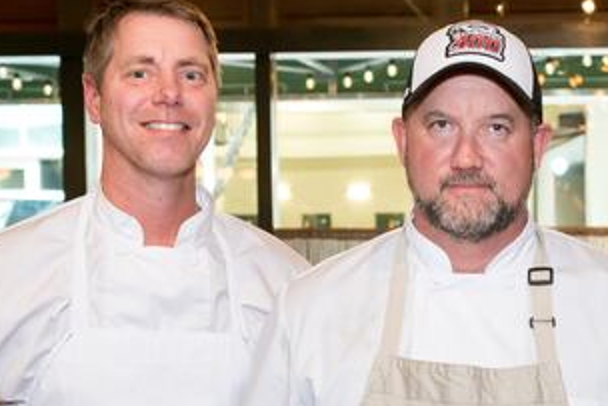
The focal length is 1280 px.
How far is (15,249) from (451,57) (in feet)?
2.49

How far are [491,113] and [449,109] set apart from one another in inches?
2.4

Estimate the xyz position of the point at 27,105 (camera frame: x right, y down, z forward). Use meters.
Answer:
(-1.77, -0.62, 8.18)

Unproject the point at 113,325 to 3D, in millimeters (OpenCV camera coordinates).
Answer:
(-303, 193, 2012)

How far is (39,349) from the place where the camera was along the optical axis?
6.57 ft

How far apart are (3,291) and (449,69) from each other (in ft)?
2.54

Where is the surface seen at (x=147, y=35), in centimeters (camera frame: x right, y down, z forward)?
(-25, -26, 203)

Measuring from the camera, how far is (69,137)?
7.99 metres

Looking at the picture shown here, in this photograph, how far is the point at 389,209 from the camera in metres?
8.11

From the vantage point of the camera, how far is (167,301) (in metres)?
2.04

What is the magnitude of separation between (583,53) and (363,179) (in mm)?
1557

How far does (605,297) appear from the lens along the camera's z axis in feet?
5.96

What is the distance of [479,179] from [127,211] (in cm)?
60

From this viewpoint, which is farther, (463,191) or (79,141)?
(79,141)

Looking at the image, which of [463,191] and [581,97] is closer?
[463,191]

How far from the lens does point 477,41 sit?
1.89m

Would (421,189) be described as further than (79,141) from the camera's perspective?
No

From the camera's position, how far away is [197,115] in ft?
6.70

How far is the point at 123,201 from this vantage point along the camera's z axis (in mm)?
2083

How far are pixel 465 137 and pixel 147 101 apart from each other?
51 cm

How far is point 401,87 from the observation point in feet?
26.4
